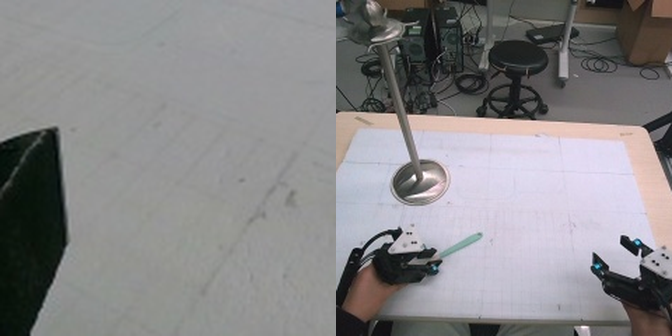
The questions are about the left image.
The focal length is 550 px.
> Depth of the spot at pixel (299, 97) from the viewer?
30.9 cm.
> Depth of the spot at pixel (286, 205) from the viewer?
24.7 cm.
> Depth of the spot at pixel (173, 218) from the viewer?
24.4 cm.
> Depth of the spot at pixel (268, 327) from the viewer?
20.3 cm.
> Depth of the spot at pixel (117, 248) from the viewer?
23.3 cm.
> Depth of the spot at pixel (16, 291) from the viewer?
8.2 cm.
